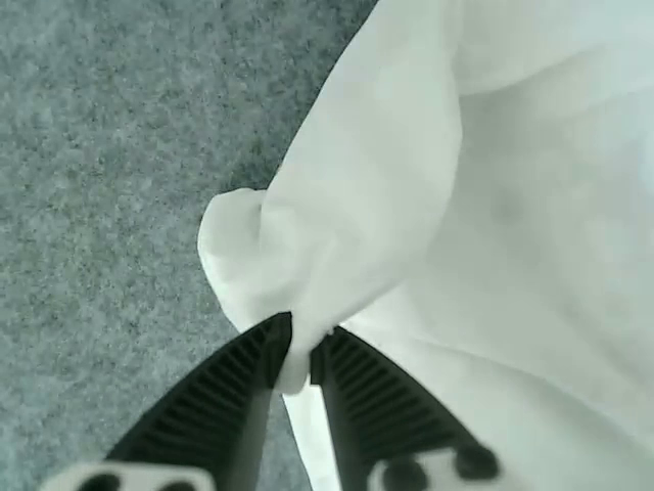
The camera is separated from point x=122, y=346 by 7.5 inches.
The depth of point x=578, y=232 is 5.9 inches.
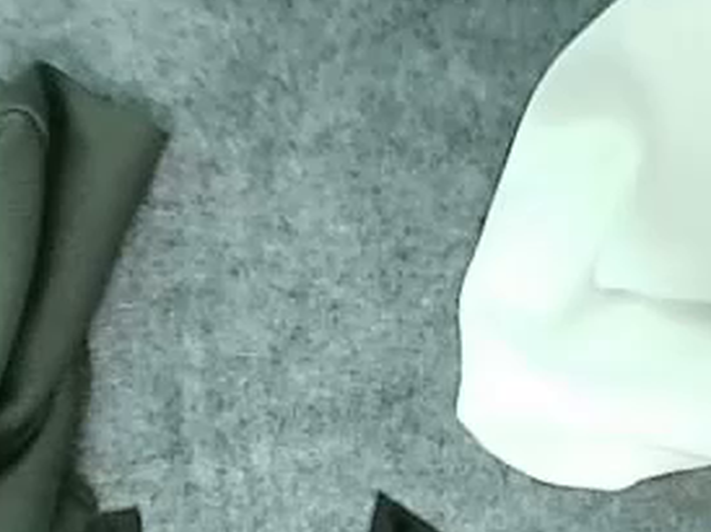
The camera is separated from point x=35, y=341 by 8.2 inches.
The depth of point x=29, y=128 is 7.8 inches.
